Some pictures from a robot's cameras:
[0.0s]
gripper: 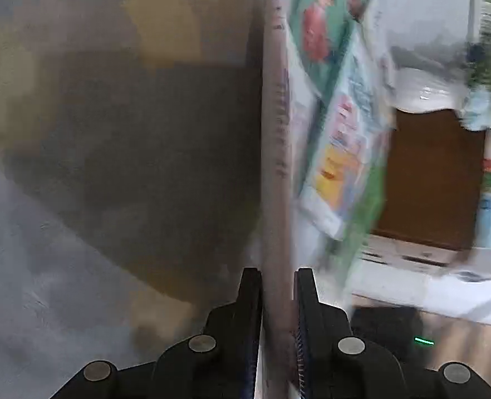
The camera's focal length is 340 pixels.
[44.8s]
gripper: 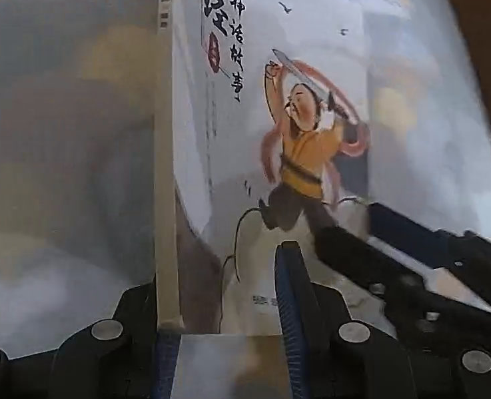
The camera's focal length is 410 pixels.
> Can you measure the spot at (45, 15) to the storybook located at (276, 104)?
About 115mm
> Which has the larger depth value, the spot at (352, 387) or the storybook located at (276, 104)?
The storybook located at (276, 104)
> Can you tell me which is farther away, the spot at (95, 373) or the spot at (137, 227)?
The spot at (137, 227)
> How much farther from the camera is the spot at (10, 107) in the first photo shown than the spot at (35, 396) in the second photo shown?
23mm
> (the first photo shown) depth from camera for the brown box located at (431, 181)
About 666mm
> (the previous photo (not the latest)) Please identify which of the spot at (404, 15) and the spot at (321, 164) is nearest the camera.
The spot at (321, 164)
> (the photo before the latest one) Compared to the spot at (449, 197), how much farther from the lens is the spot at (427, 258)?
About 204mm
